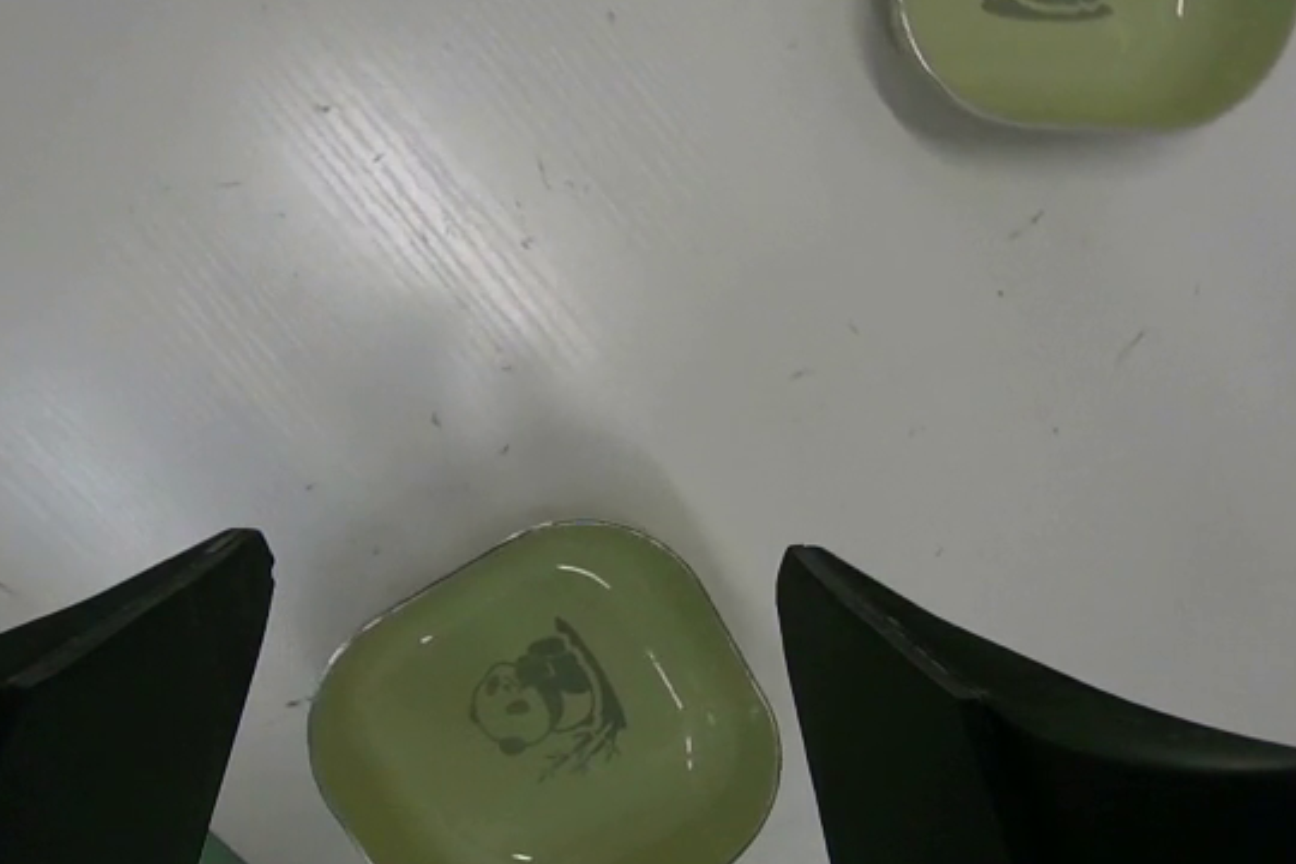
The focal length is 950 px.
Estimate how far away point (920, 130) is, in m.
0.335
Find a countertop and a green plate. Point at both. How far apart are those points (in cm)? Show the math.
Countertop: at (510, 229), depth ≈ 32.2 cm
Green plate: at (582, 841), depth ≈ 35.1 cm
Difference across the image ≈ 22.3 cm
Depth difference = 35.1 - 32.2 = 2.9 cm
Distance = √(difference across the image² + depth difference²) = √(22.3² + 2.9²) = 22.5 cm
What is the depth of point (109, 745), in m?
0.100
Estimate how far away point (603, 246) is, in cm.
32.7
